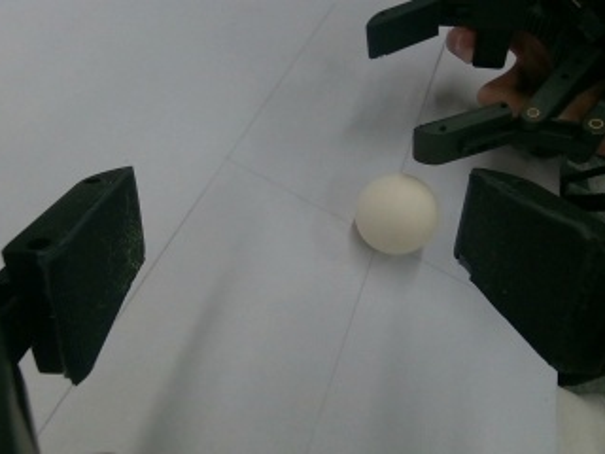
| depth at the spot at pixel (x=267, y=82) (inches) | 10.3 |
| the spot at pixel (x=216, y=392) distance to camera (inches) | 6.3 |
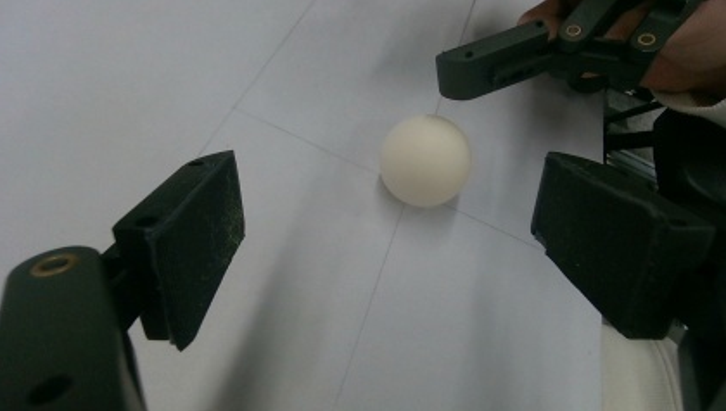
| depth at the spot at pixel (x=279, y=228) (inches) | 6.2 |
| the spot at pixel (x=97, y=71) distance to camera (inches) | 6.6 |
